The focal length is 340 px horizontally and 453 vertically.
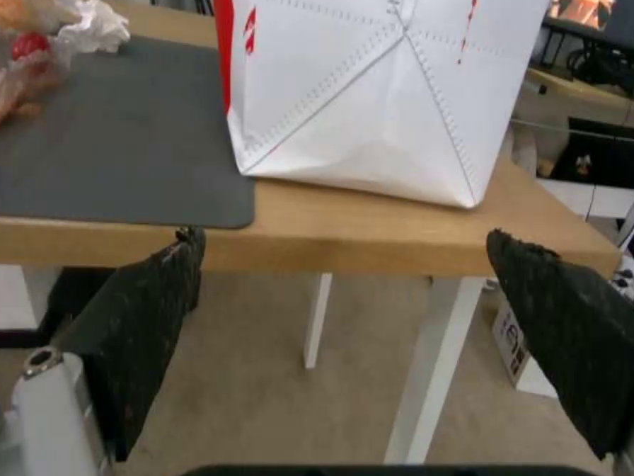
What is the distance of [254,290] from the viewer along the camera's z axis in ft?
4.354

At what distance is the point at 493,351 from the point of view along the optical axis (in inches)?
49.67

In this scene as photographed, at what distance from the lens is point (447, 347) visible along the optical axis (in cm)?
45.5

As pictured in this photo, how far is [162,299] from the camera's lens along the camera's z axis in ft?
0.320

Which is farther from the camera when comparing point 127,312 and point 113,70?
point 113,70

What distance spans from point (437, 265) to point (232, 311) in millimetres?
1066

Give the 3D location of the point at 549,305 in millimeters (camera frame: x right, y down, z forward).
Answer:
(65, 14, 94)

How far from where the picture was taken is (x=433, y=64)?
0.234 m

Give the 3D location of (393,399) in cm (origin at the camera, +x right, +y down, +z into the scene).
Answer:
(25.4, 40.0, 112.3)

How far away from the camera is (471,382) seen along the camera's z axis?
1.127m

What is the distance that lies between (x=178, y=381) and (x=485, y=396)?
3.139 ft

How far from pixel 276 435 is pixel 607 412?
0.983 m

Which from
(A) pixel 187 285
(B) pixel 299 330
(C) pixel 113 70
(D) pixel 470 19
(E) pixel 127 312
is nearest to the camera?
(E) pixel 127 312

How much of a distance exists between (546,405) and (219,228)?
1.322 meters

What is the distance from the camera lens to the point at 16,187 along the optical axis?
0.214 m

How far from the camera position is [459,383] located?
3.641 ft

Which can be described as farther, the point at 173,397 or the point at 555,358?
the point at 173,397

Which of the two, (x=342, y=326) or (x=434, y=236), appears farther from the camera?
(x=342, y=326)

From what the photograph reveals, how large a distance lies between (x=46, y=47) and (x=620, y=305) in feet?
1.394

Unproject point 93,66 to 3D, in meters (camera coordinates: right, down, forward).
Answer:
(-0.246, -0.142, 0.379)

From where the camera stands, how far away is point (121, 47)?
44.6 cm

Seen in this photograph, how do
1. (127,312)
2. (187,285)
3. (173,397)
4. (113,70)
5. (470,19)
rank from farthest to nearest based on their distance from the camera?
(173,397), (113,70), (470,19), (187,285), (127,312)

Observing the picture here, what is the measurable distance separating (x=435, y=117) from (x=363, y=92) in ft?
0.180
